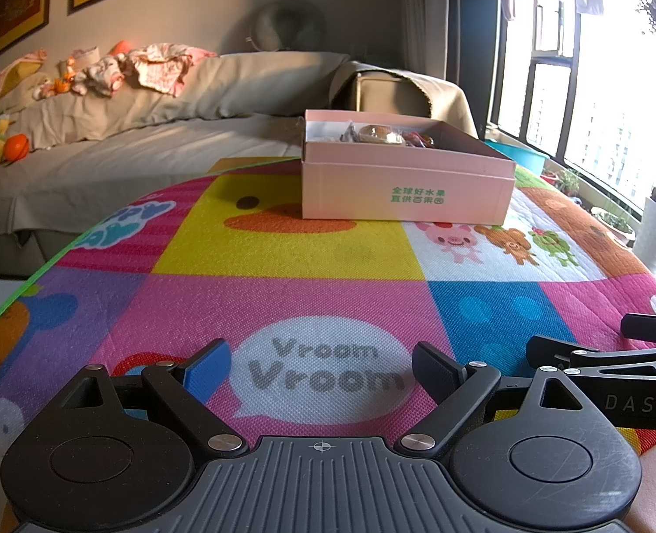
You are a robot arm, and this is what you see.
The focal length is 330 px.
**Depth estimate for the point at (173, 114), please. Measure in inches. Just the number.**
45.6

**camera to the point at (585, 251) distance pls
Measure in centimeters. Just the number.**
25.4

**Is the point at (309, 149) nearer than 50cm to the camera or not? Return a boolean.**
True

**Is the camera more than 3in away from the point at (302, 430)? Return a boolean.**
True

